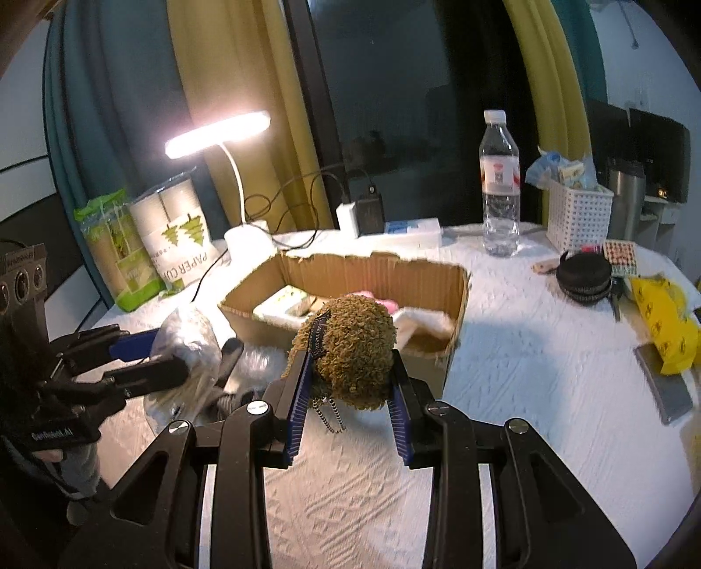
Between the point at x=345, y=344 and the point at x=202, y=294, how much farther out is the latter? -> About 14.0 in.
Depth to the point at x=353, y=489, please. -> Somewhere near 6.4 in.
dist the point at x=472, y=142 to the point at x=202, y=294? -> ~36.7 in
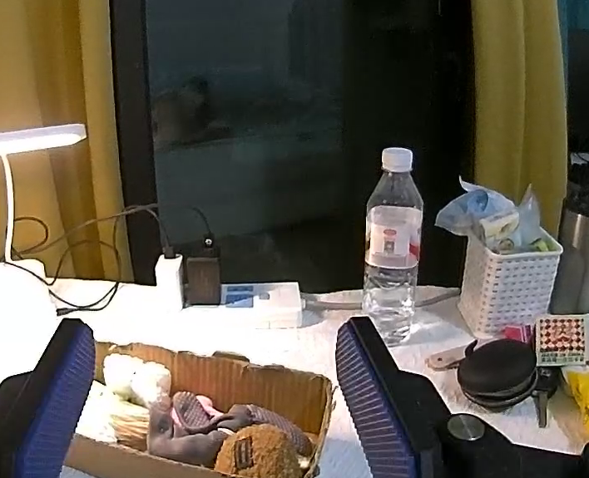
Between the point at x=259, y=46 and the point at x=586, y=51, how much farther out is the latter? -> About 13.9 in.
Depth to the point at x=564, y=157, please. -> Somewhere near 43.9 in.
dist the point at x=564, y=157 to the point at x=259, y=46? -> ~30.3 in
